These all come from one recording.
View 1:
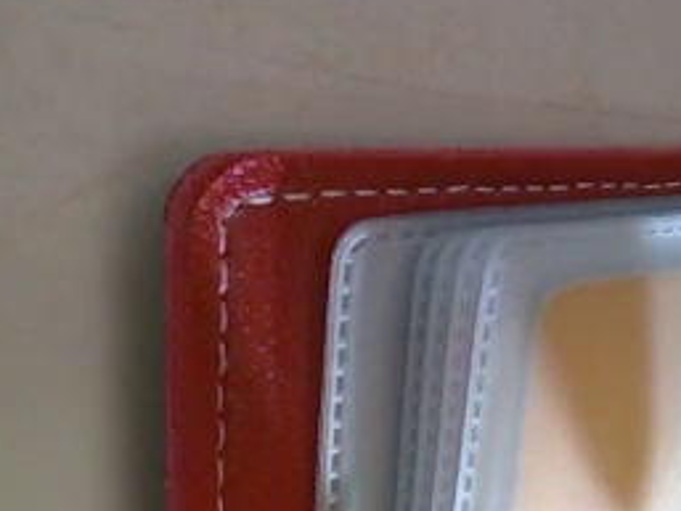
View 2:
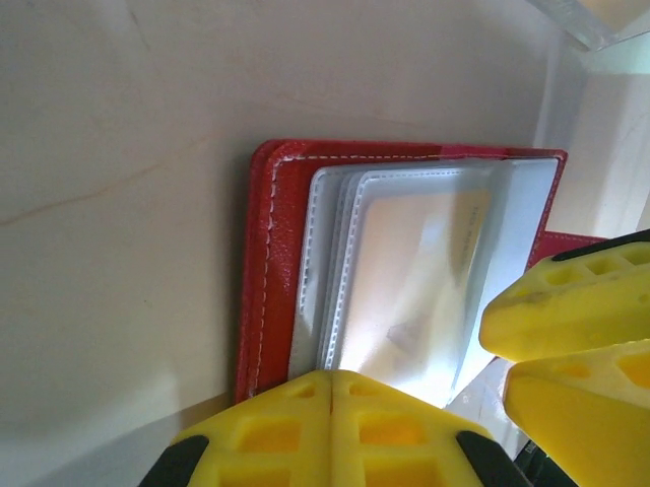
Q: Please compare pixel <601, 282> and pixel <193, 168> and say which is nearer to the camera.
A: pixel <193, 168>
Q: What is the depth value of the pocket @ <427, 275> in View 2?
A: roughly 11.6 cm
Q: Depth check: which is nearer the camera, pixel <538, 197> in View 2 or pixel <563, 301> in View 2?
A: pixel <563, 301> in View 2
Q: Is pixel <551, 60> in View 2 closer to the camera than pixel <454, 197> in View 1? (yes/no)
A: no
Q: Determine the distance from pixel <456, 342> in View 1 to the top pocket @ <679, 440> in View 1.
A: roughly 3.2 cm
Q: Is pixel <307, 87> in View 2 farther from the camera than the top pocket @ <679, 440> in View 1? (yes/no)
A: no
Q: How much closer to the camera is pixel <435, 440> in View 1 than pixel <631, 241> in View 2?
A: 4.6 cm
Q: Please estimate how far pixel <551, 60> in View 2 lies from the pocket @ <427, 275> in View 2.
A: roughly 10.8 cm
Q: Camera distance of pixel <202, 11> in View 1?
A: roughly 7.5 cm
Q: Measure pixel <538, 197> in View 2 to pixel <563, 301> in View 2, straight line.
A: roughly 5.9 cm
